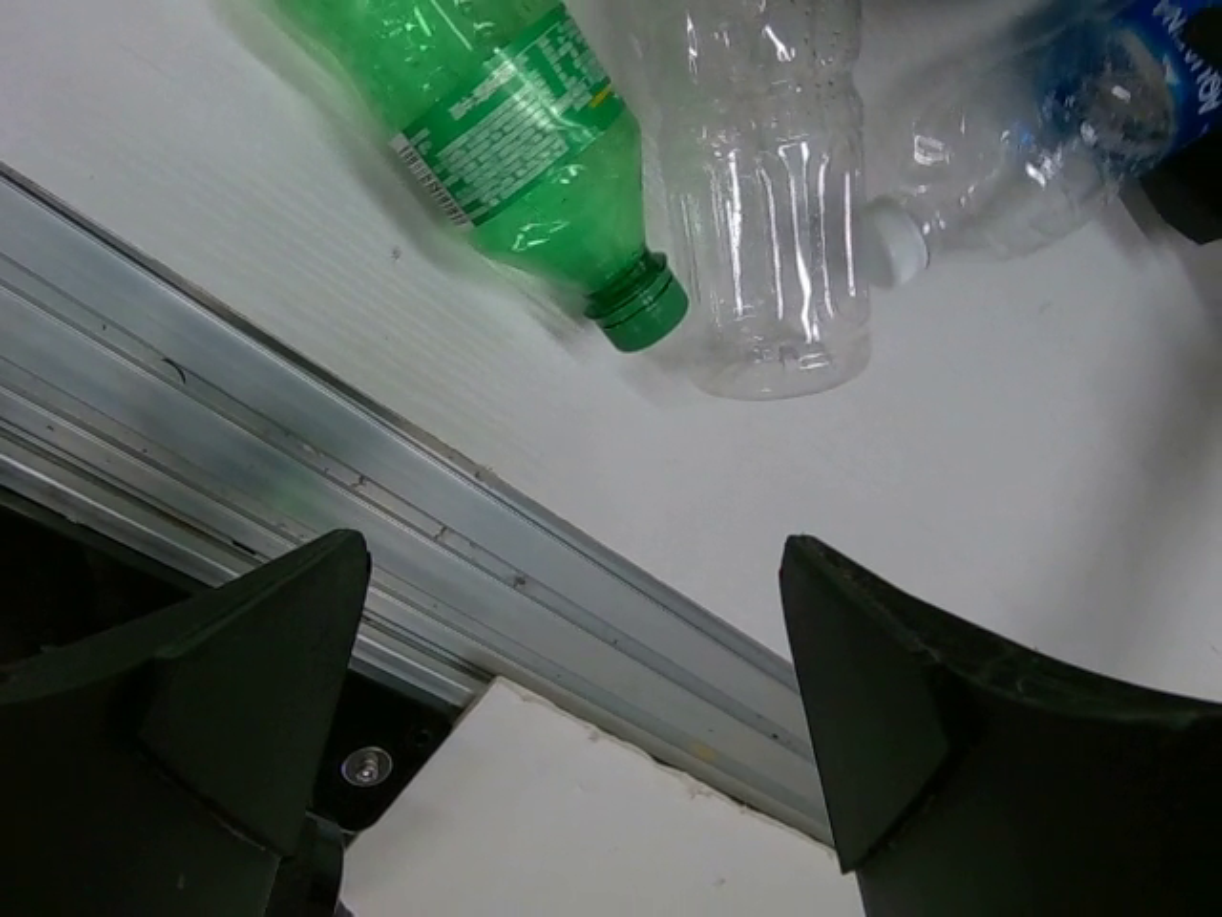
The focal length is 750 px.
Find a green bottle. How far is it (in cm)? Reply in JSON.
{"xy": [499, 106], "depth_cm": 19.3}
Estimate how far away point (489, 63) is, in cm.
18.8
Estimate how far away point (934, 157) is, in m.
0.292
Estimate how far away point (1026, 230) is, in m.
0.316
